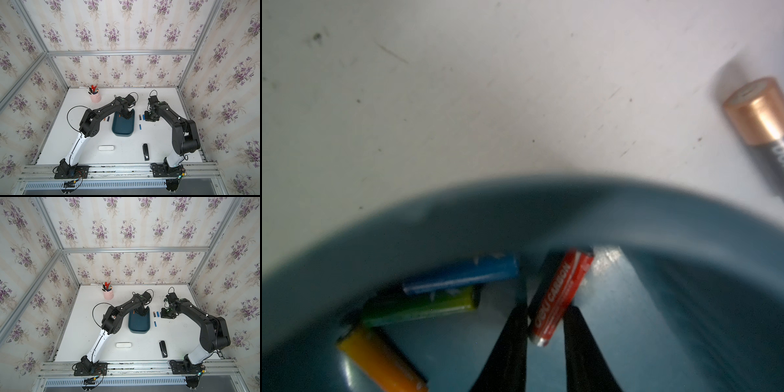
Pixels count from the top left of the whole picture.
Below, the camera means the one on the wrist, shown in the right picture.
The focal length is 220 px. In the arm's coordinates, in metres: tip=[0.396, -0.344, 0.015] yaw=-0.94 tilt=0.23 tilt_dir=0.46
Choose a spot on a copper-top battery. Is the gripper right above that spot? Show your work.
Copper-top battery: at (777, 141)
Spot straight below the gripper: (548, 317)
Error right in the picture ≈ 0.077 m
Error up in the picture ≈ 0.070 m
Picture right, in the arm's axes = (cos(yaw), sin(yaw)) = (cos(-0.94), sin(-0.94)) = (0.590, -0.808)
Picture up, in the arm's axes = (-sin(yaw), cos(yaw)) = (0.808, 0.590)
Move = error right × picture right + error up × picture up = 0.077 × (0.590, -0.808) + 0.070 × (0.808, 0.590) = (0.102, -0.021) m
New position = tip + move = (0.396, -0.344) + (0.102, -0.021) = (0.498, -0.365) m
Length of the move = √(0.102² + (-0.021)²) = 0.104 m
Lined up (within 0.02 m)? 0.104 ≥ 0.02, so no
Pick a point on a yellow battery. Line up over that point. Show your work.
Yellow battery: at (380, 359)
Spot straight below the gripper: (548, 317)
Error right in the picture ≈ -0.071 m
Error up in the picture ≈ -0.013 m
Picture right, in the arm's axes = (cos(yaw), sin(yaw)) = (cos(-0.94), sin(-0.94)) = (0.590, -0.808)
Picture up, in the arm's axes = (-sin(yaw), cos(yaw)) = (0.808, 0.590)
Move = error right × picture right + error up × picture up = -0.071 × (0.590, -0.808) + (-0.013) × (0.808, 0.590) = (-0.052, 0.050) m
New position = tip + move = (0.396, -0.344) + (-0.052, 0.050) = (0.344, -0.294) m
Length of the move = √((-0.052)² + 0.050²) = 0.072 m
Lined up before the move (within 0.02 m)? 0.072 ≥ 0.02, so no
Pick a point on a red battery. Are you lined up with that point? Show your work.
Red battery: at (558, 294)
Spot straight below the gripper: (548, 317)
Error right in the picture ≈ 0.004 m
Error up in the picture ≈ 0.014 m
Picture right, in the arm's axes = (cos(yaw), sin(yaw)) = (cos(-0.94), sin(-0.94)) = (0.590, -0.808)
Picture up, in the arm's axes = (-sin(yaw), cos(yaw)) = (0.808, 0.590)
Move = error right × picture right + error up × picture up = 0.004 × (0.590, -0.808) + 0.014 × (0.808, 0.590) = (0.014, 0.005) m
New position = tip + move = (0.396, -0.344) + (0.014, 0.005) = (0.410, -0.339) m
Length of the move = √(0.014² + 0.005²) = 0.015 m
Lined up (within 0.02 m)? 0.015 < 0.02, so yes
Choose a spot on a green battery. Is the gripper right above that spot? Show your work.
Green battery: at (421, 307)
Spot straight below the gripper: (548, 317)
Error right in the picture ≈ -0.049 m
Error up in the picture ≈ 0.012 m
Picture right, in the arm's axes = (cos(yaw), sin(yaw)) = (cos(-0.94), sin(-0.94)) = (0.590, -0.808)
Picture up, in the arm's axes = (-sin(yaw), cos(yaw)) = (0.808, 0.590)
Move = error right × picture right + error up × picture up = -0.049 × (0.590, -0.808) + 0.012 × (0.808, 0.590) = (-0.019, 0.047) m
New position = tip + move = (0.396, -0.344) + (-0.019, 0.047) = (0.377, -0.297) m
Length of the move = √((-0.019)² + 0.047²) = 0.051 m
Lined up (within 0.02 m)? 0.051 ≥ 0.02, so no
